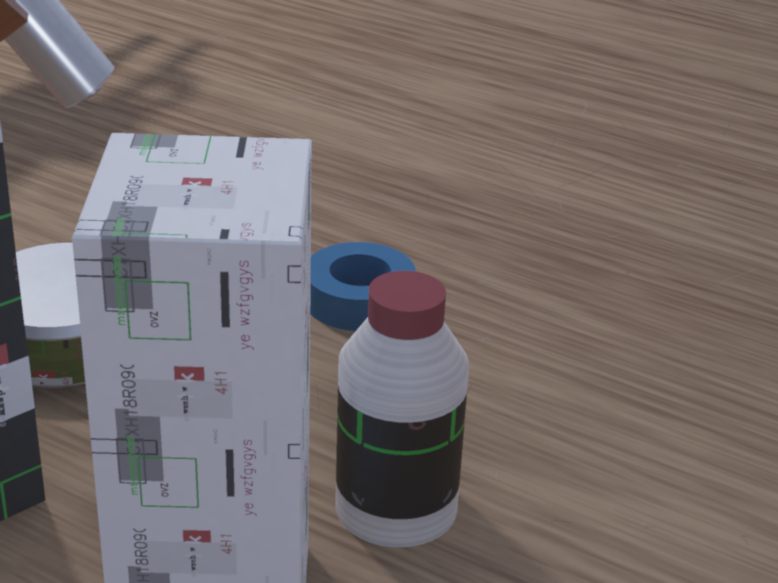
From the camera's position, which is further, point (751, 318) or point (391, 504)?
point (751, 318)

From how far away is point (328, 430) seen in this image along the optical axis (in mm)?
646

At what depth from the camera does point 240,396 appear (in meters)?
0.45

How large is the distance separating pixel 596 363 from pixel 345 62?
393 millimetres

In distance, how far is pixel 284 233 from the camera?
424mm

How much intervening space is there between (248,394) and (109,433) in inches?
1.91

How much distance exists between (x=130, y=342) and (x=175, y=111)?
0.51 m

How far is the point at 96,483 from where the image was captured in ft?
1.54

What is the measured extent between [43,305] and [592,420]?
263 mm

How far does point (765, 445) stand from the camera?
2.126 feet

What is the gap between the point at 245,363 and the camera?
443 millimetres

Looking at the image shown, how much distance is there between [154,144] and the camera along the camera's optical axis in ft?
1.55

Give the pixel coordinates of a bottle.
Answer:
(400, 415)

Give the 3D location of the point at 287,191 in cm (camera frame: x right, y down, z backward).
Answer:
(-3.2, -3.2, -44.7)

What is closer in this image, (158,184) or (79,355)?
(158,184)

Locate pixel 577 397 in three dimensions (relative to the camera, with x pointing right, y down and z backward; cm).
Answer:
(9.0, 5.1, -67.4)

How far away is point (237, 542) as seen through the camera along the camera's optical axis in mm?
482

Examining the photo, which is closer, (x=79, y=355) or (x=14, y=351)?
(x=14, y=351)
